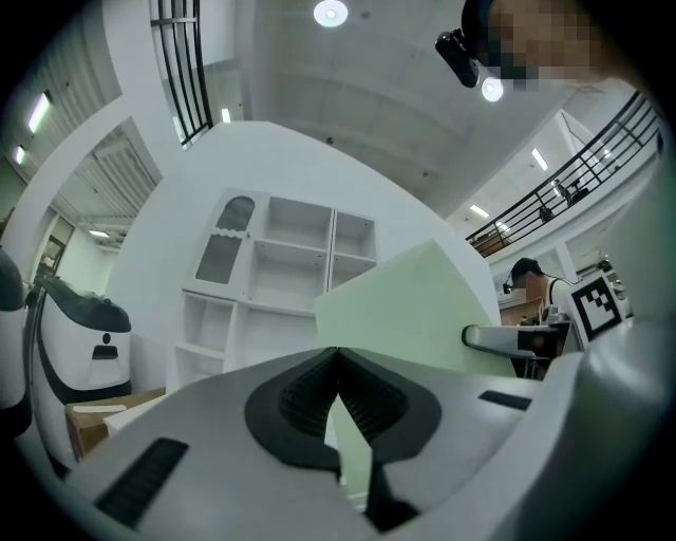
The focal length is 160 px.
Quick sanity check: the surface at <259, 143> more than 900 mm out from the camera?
Yes
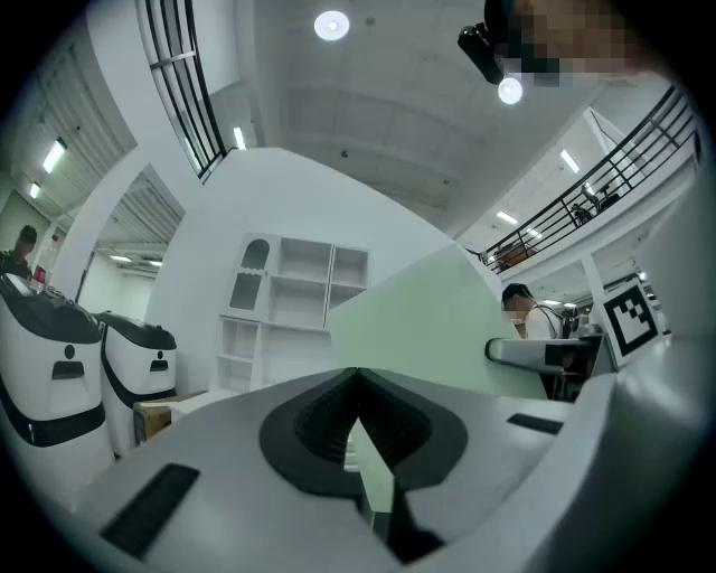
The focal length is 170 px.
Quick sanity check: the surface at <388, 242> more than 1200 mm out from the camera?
Yes
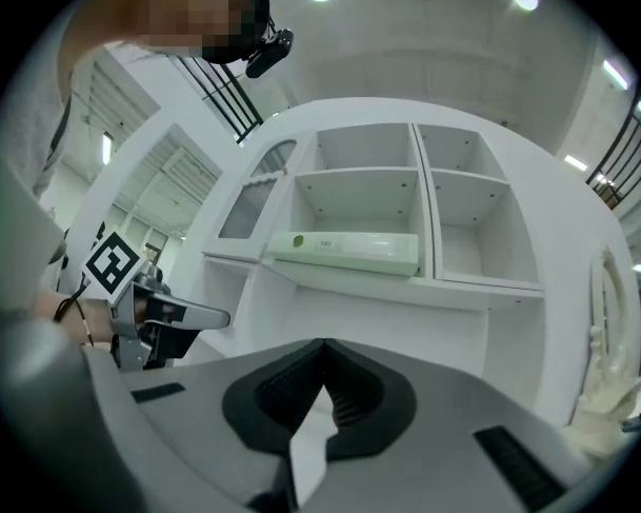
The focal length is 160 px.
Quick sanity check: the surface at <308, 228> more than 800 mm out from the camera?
No
